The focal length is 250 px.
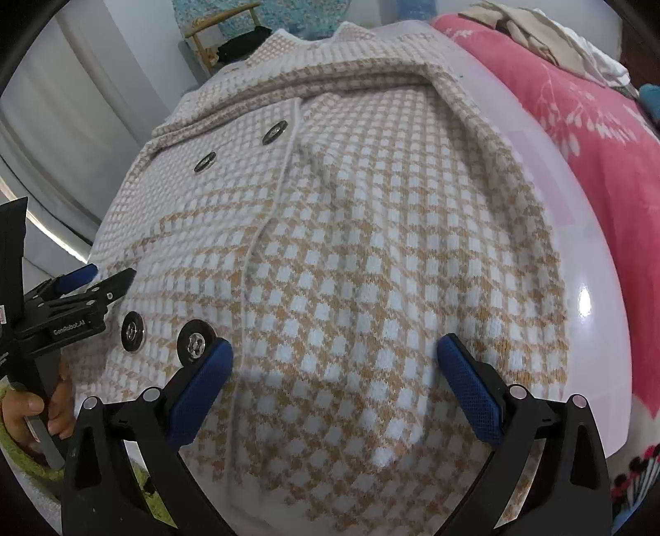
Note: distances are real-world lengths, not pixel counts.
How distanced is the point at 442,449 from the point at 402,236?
0.104 meters

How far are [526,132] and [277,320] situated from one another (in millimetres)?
224

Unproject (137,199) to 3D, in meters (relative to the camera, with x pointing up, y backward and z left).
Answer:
(0.087, -0.231, 0.236)

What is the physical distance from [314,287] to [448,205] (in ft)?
0.278

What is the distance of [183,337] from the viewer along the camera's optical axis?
0.364 feet

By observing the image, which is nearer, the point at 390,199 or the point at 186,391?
the point at 186,391

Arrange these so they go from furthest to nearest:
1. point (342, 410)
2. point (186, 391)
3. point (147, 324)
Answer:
1. point (147, 324)
2. point (342, 410)
3. point (186, 391)

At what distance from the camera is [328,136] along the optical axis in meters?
0.170

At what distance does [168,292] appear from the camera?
0.127 meters

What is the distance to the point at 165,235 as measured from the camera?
15.9 cm

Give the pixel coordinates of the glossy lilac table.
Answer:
[585, 305]

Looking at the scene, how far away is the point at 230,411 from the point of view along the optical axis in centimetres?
9.8

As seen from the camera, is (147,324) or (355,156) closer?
(147,324)

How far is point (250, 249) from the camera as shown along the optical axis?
129mm

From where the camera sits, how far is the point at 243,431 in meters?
0.094

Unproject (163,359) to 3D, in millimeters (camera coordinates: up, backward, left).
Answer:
(-48, -111, 93)

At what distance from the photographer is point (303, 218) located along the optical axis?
13.7 cm

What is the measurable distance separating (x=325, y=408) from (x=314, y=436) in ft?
0.045
